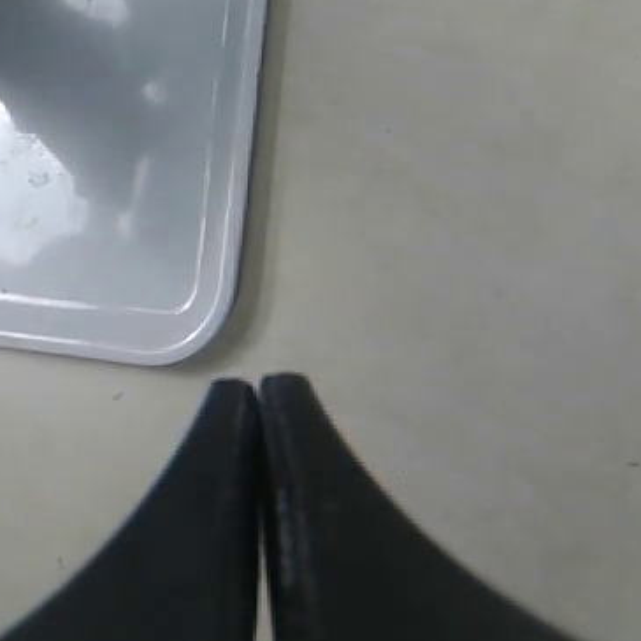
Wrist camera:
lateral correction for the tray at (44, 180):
left: 8cm
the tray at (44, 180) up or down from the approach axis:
down
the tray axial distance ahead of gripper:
23cm
